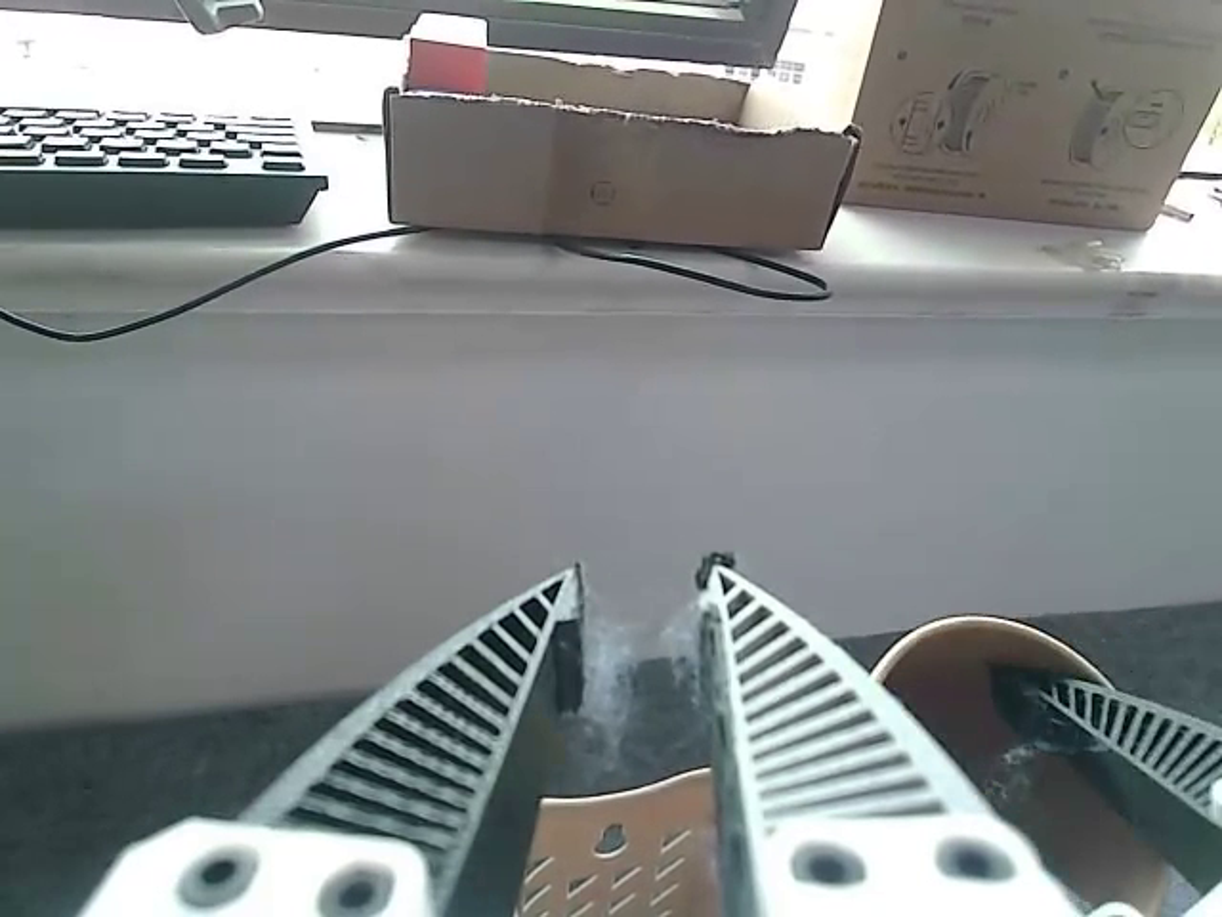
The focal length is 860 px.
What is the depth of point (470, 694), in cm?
10.7
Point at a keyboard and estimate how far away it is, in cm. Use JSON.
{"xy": [79, 167], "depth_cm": 31.1}
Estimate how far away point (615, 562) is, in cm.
48.8
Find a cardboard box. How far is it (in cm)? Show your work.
Position in the image: (596, 151)
Edge pixels: (386, 134), (851, 164)
Span in the image = √((851 − 386)² + (164 − 134)²) = 466 px
Physical span ≈ 18.1 cm
Depth = focal length × physical span / span in the image = 860 × 18.1 / 466 = 33.4 cm
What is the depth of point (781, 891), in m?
0.07
